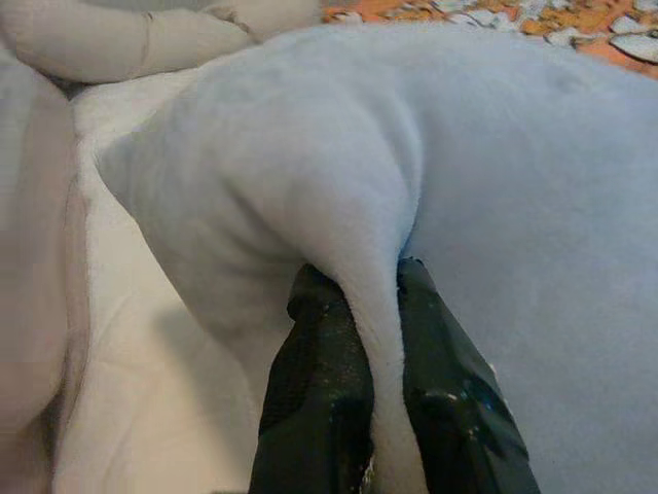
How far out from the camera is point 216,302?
139 millimetres

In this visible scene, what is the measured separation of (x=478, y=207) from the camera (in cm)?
10.5

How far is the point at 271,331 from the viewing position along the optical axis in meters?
0.123

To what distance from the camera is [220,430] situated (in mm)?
302

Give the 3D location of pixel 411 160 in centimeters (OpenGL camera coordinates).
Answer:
(1.9, 2.1, -10.1)

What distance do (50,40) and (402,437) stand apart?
108.5cm

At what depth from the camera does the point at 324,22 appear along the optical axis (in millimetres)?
1107

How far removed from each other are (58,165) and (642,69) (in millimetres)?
901

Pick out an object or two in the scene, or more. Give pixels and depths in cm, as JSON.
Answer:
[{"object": "pillow", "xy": [494, 206], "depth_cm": 10.6}]

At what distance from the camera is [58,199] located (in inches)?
21.42

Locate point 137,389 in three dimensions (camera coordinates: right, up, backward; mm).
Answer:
(-157, -113, -335)

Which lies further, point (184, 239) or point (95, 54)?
point (95, 54)

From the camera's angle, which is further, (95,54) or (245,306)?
(95,54)

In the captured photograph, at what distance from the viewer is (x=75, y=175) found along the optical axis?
24.69 inches

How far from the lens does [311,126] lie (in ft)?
0.315

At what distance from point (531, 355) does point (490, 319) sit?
11 mm

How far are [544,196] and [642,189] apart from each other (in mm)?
29

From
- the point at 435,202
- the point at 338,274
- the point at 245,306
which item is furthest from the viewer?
the point at 245,306
